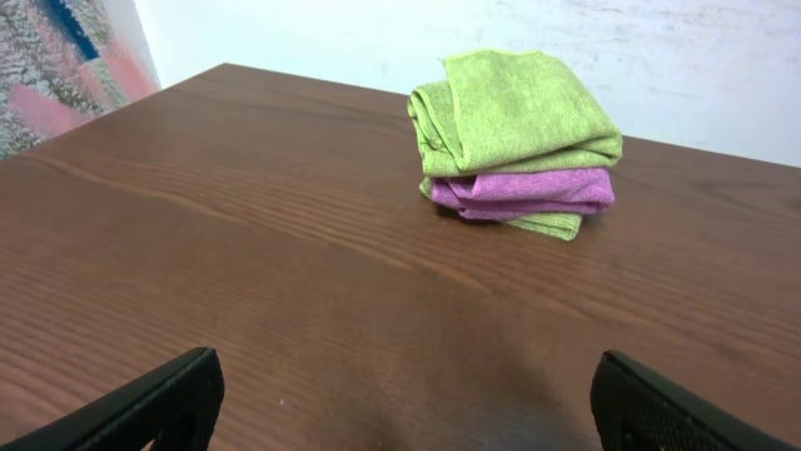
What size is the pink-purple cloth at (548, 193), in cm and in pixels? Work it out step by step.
Real size ≈ 14.5 cm
Edge pixels: (435, 200), (611, 190)
Size in the image = √((611 - 435)² + (200 - 190)²) = 176 px
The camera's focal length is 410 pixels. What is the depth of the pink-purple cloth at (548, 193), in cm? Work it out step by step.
Depth = focal length × real size / size in the image = 410 × 14.5 / 176 = 33.8 cm
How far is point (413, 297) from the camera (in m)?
0.31
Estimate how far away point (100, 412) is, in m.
0.06
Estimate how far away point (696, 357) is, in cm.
27.9
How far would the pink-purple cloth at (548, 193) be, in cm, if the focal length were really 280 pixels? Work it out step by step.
Depth = focal length × real size / size in the image = 280 × 14.5 / 176 = 23.1 cm
